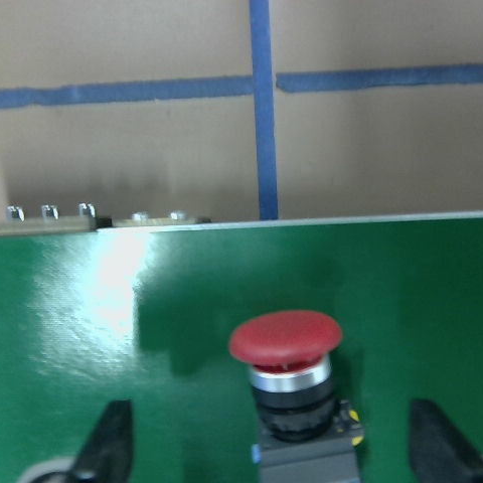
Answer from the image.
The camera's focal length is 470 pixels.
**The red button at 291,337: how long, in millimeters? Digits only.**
42

